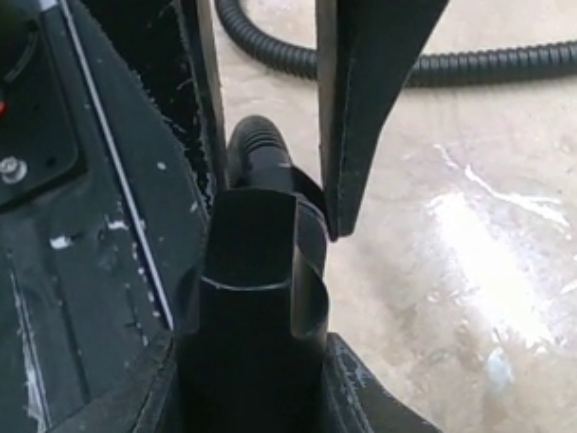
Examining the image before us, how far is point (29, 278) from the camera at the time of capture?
1.131 feet

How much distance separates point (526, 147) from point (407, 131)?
2.01 inches

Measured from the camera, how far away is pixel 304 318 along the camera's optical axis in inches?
4.47

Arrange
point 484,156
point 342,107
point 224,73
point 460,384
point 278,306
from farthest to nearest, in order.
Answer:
point 224,73
point 484,156
point 460,384
point 342,107
point 278,306

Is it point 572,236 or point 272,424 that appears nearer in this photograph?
point 272,424

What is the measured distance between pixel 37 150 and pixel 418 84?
0.191 m

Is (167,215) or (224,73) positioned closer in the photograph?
(167,215)

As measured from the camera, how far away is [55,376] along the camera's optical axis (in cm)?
31.5

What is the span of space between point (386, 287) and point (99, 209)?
0.474 ft

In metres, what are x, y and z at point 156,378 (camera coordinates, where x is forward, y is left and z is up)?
(0.112, 0.020, -0.025)

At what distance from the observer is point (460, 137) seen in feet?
1.072

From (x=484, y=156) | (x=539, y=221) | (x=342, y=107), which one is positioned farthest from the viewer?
(x=484, y=156)

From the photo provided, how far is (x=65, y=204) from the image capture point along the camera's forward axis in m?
0.363

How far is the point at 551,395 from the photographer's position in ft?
0.866

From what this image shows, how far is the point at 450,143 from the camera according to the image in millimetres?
327

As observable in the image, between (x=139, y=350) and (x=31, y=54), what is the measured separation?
189mm

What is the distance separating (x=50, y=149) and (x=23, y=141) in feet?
0.061

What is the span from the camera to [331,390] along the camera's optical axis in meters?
0.110

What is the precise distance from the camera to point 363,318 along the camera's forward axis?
11.70 inches

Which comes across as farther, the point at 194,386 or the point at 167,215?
the point at 167,215

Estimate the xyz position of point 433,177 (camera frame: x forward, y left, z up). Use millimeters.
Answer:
(320, -61, 16)

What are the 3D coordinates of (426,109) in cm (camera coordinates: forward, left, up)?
(33.9, -6.1, 4.7)

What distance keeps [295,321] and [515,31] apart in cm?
27.6
